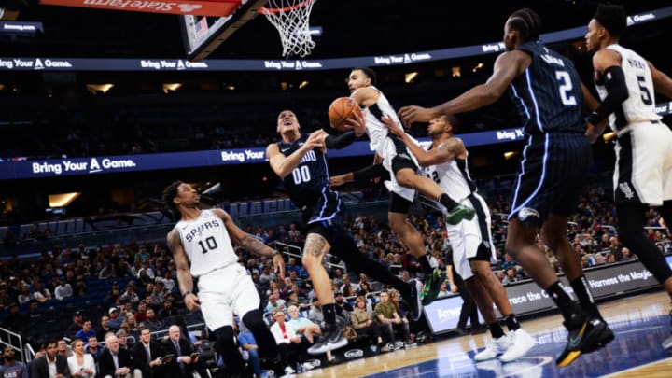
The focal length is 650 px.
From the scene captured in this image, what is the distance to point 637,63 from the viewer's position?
4988 millimetres

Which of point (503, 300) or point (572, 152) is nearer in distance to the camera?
point (572, 152)

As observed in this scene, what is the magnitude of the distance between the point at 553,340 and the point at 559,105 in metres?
4.36

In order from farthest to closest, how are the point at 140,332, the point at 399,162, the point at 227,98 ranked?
the point at 227,98 > the point at 140,332 > the point at 399,162

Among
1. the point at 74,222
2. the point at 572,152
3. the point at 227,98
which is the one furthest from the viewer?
the point at 227,98

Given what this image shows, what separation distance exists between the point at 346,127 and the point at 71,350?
7.93 meters

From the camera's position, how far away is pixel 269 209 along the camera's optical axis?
25.3 metres

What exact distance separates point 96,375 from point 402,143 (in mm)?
7194

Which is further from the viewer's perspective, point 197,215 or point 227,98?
point 227,98

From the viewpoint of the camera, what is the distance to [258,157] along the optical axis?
27.5m

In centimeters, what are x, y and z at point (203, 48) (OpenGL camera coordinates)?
(-191, 203, -932)

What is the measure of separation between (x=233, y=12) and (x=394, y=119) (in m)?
3.56

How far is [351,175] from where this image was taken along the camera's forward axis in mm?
7266

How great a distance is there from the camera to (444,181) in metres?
7.05

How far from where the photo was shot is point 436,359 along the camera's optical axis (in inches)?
332

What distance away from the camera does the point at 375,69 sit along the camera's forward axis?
123 feet

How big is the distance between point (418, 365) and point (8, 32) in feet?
68.4

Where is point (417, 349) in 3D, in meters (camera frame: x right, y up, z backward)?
(1.46, -2.88, -11.61)

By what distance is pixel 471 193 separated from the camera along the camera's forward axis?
23.2 feet

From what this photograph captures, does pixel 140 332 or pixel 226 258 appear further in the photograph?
pixel 140 332

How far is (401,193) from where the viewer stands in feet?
22.0

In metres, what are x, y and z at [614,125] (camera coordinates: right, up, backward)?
(2.16, 0.49, -5.02)

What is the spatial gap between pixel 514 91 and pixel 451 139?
7.33 feet
